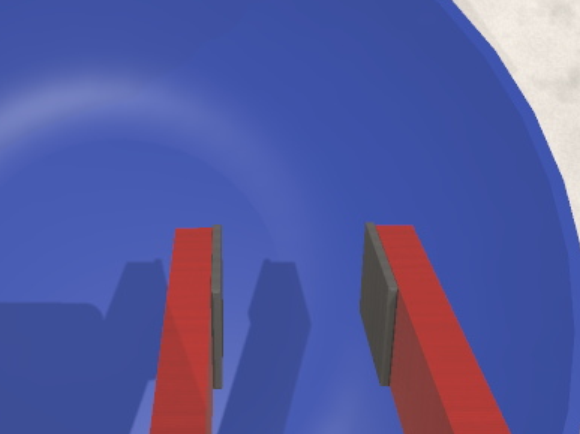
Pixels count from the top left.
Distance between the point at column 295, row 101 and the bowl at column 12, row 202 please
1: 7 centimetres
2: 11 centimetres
1
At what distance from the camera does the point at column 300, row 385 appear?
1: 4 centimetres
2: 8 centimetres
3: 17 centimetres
3
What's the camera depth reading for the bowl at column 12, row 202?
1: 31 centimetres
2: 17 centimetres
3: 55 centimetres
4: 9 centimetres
2
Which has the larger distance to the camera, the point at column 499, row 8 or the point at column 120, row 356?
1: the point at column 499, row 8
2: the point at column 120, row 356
1
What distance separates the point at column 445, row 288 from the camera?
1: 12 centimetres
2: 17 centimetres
2
